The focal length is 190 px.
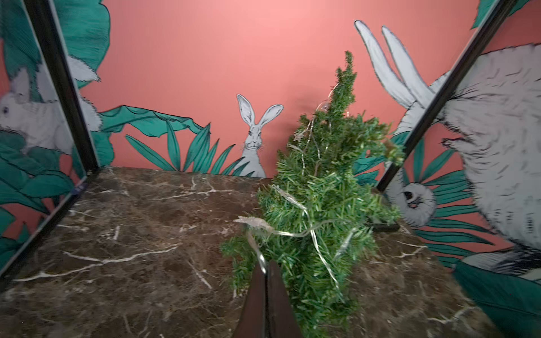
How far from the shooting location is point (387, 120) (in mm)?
763

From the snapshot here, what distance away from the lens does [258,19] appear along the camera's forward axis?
52.0 cm

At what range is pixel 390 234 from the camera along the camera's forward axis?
0.674m

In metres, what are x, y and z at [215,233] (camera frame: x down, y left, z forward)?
(0.181, 0.141, 0.529)

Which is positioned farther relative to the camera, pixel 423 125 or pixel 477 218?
pixel 423 125

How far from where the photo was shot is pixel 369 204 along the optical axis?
23.9cm

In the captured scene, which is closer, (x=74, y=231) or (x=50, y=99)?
(x=74, y=231)

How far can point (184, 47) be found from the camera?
20.55 inches

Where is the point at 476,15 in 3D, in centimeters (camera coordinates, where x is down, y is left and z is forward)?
(-44.0, -66.7, 59.8)

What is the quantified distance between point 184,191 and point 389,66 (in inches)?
31.56

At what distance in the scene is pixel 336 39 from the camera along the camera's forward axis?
58.3 cm

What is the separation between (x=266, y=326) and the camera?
0.067m

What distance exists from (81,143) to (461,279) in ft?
4.203

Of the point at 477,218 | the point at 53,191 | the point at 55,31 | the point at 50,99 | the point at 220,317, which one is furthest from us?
the point at 477,218

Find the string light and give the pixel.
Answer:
(293, 232)

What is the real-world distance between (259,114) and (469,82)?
2.382 feet

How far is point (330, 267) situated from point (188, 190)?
1.757 ft

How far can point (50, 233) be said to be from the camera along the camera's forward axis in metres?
0.436
